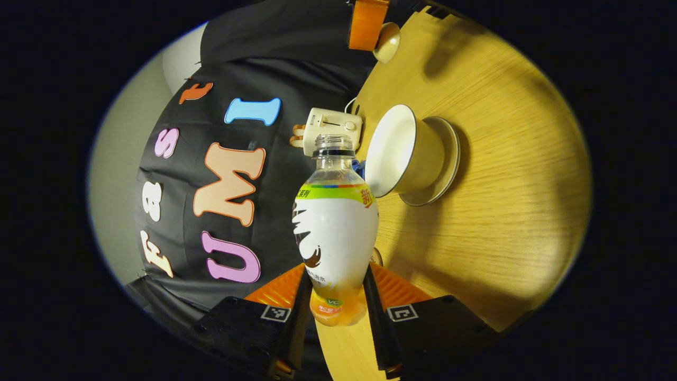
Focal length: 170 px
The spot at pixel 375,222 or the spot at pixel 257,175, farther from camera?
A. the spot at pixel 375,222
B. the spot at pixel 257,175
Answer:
B.
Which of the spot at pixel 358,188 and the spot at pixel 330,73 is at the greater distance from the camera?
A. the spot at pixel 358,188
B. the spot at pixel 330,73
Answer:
B.
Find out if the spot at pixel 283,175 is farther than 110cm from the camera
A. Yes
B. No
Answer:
B.
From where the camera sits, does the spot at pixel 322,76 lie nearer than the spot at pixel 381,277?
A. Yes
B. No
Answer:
B.
